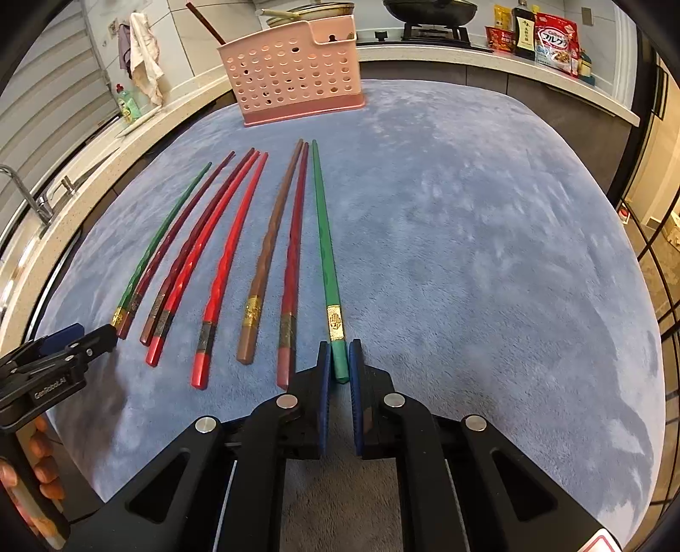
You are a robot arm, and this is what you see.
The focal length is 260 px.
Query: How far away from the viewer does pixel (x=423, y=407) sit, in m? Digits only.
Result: 0.068
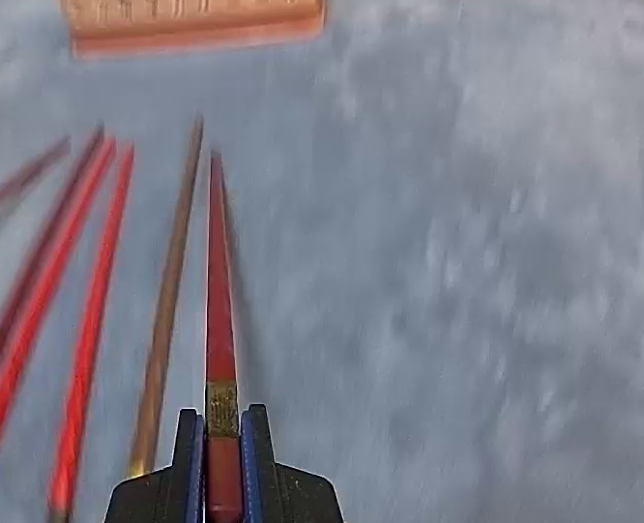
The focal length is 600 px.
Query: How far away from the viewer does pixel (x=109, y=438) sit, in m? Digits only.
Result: 0.208
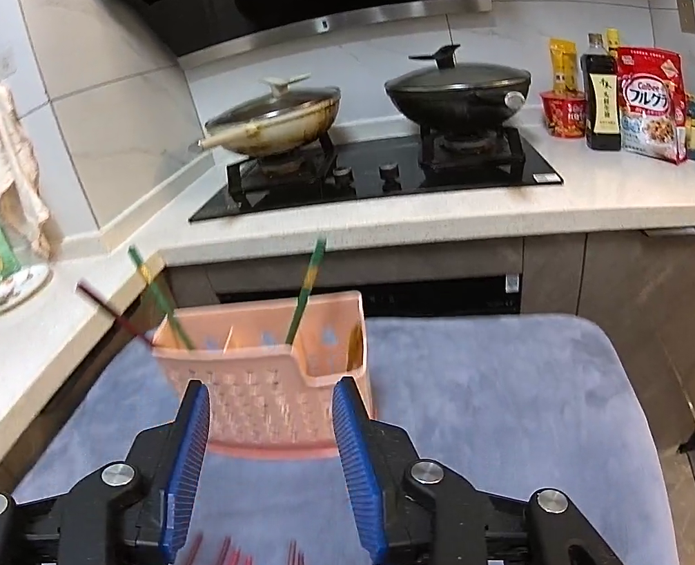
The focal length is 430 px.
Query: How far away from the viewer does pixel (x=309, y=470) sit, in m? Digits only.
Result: 0.387
